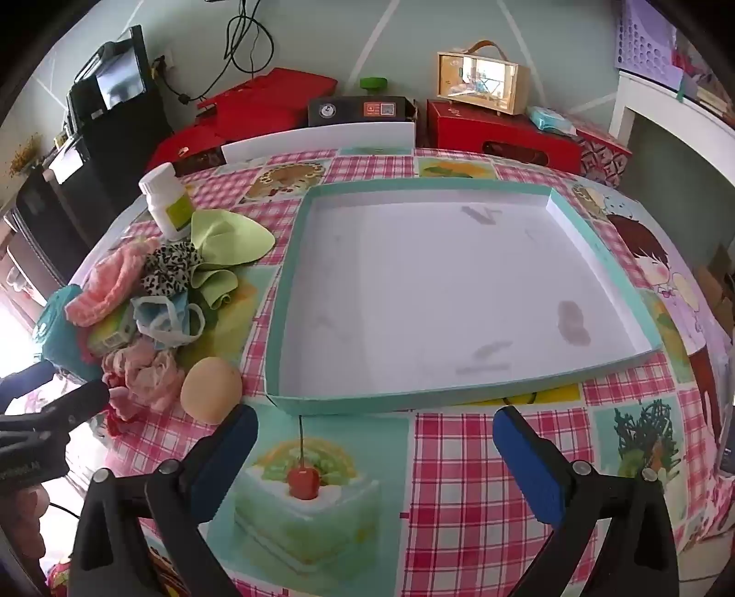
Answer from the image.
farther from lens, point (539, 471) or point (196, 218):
point (196, 218)
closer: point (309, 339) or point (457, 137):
point (309, 339)
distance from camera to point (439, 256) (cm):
23.5
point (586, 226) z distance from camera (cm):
22.0
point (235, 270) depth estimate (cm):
24.8
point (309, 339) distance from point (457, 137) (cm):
48.7
